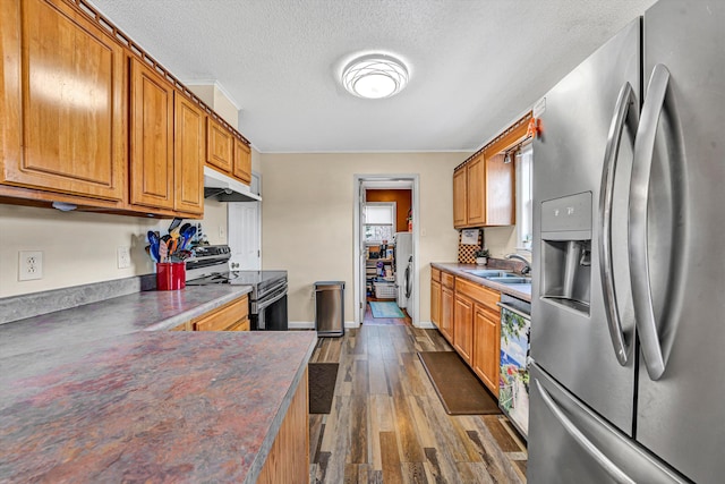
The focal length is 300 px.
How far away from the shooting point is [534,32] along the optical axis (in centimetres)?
173

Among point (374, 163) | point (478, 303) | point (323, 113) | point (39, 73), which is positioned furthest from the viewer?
point (374, 163)

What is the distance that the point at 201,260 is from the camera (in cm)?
254

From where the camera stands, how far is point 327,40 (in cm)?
183

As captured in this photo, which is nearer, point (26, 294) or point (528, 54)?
point (26, 294)

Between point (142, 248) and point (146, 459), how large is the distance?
1.90 metres

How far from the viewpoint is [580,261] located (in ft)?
3.45

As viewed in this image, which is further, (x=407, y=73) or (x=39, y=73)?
(x=407, y=73)

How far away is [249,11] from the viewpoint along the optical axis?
5.28 feet

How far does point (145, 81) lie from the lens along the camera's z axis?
154 cm

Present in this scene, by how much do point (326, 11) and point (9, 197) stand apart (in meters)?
1.59

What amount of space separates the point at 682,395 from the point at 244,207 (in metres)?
3.75

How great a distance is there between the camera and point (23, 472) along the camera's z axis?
0.41 m

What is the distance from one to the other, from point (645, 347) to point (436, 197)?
357 centimetres

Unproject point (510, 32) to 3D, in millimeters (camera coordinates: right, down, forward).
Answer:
(843, -1195, 1732)

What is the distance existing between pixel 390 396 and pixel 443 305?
1440 mm

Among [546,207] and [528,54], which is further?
[528,54]

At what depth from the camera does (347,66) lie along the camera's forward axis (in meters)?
2.10

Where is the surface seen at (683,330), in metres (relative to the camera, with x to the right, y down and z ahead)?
(0.66, 0.18, 0.62)

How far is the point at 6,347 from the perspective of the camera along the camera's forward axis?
3.07 feet

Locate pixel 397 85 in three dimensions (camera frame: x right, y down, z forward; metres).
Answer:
(0.25, -1.15, 2.24)

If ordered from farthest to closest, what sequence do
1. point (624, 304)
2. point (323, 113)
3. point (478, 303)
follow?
point (323, 113) → point (478, 303) → point (624, 304)

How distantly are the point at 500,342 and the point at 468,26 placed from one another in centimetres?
196
